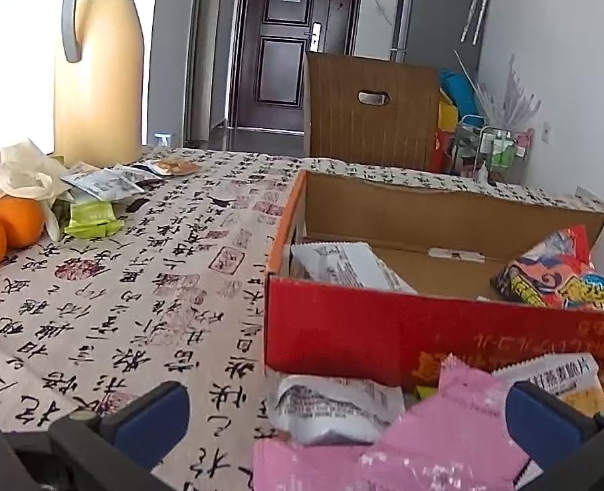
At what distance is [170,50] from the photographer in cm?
295.3

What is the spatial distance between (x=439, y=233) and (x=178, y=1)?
9.982 feet

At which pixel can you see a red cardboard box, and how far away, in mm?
(406,333), 264 mm

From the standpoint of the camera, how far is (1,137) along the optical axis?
276.7 cm

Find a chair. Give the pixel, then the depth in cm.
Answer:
(373, 111), 129.9 cm

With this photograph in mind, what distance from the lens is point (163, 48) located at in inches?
109.78

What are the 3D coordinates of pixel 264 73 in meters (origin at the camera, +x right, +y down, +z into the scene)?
(-0.385, -1.684, 4.674)

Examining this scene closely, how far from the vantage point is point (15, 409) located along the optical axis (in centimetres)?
23.5

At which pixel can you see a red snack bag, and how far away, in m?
(566, 274), 0.343 m

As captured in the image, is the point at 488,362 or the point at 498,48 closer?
the point at 488,362

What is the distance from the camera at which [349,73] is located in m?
1.278

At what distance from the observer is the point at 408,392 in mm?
281

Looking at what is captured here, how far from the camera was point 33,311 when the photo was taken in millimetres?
326

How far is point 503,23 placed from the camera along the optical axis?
249.0 cm

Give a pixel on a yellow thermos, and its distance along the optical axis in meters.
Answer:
(98, 68), 0.613 meters

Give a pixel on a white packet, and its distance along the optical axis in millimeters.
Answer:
(347,264), 335 millimeters

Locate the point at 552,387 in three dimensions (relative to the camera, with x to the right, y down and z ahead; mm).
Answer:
(141, 80, 248)

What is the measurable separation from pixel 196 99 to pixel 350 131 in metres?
2.878

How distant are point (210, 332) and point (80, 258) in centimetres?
16.3

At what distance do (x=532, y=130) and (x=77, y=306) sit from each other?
86.55 inches

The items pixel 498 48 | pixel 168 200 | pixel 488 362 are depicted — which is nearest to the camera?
pixel 488 362

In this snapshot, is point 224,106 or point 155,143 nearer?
point 155,143
